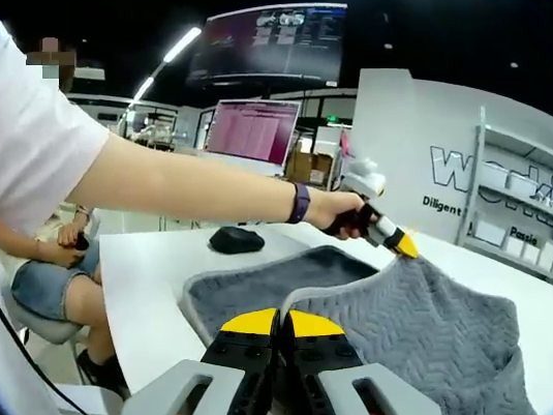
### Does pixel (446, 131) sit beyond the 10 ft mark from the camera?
No

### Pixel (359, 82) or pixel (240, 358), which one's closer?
Pixel (240, 358)

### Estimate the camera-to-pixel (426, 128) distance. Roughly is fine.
About 7 ft

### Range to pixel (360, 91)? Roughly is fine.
About 8 ft

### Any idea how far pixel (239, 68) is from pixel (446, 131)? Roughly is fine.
About 8 ft

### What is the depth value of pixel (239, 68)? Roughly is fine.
About 2 ft

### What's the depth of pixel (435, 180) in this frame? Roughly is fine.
About 7 ft

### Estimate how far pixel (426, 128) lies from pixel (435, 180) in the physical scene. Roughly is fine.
About 2 ft

